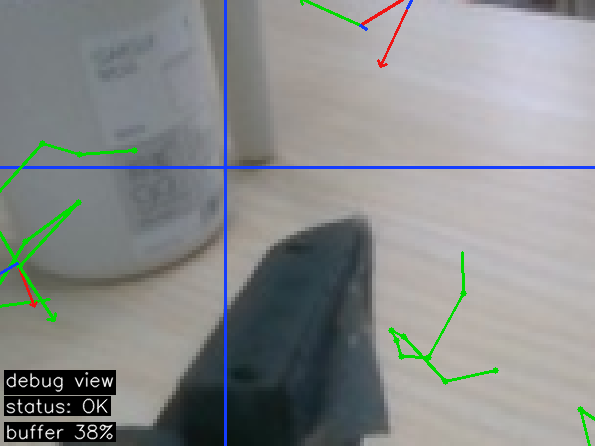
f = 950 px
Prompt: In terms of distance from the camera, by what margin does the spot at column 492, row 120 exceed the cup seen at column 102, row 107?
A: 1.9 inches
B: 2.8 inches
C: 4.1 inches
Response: C

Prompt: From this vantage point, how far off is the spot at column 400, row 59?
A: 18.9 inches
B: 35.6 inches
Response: A

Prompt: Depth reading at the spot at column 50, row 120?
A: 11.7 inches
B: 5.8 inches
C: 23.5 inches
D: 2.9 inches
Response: A

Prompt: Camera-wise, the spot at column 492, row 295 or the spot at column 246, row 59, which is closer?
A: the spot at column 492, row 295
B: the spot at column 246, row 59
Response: A

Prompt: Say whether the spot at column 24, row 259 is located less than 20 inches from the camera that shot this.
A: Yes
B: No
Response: A

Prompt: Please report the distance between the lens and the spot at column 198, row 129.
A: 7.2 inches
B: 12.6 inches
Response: B

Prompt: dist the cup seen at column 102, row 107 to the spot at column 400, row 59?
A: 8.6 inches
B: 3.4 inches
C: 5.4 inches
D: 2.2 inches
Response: A

